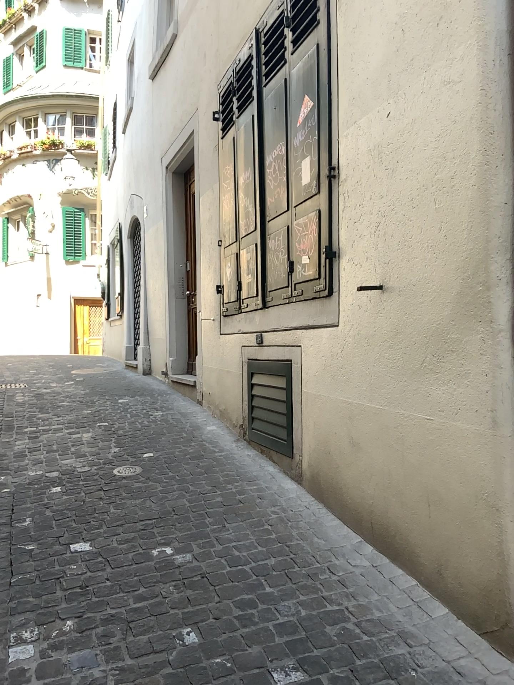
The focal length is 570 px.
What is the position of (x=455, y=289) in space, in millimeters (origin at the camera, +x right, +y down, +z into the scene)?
(747, -195, 2174)

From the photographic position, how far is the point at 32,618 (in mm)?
2217

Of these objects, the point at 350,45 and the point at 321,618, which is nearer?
the point at 321,618

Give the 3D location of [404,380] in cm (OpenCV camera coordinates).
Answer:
(64, 17, 249)

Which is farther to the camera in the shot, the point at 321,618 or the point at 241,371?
the point at 241,371

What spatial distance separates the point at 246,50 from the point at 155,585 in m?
3.83

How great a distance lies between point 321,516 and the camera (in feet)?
10.2

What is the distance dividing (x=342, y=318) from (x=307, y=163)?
1.01m

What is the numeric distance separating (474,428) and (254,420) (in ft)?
7.72

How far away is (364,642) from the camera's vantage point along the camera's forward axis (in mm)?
2078

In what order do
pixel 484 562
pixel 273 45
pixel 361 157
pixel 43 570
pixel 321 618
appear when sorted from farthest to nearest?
pixel 273 45 → pixel 361 157 → pixel 43 570 → pixel 321 618 → pixel 484 562

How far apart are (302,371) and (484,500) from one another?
5.27 feet

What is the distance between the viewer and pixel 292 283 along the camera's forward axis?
3.62 metres

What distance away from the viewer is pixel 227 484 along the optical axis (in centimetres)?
359

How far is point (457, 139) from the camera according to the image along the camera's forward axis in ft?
6.97

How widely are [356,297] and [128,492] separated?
181 cm

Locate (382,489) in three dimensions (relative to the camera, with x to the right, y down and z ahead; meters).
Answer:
(0.58, 0.70, 2.69)

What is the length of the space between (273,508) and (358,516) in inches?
20.9

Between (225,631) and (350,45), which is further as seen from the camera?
(350,45)

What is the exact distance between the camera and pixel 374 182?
2.65 metres

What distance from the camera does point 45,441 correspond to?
14.8 ft

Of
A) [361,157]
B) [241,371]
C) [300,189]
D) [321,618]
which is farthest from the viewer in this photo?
[241,371]

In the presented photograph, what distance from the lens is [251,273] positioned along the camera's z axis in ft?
14.1
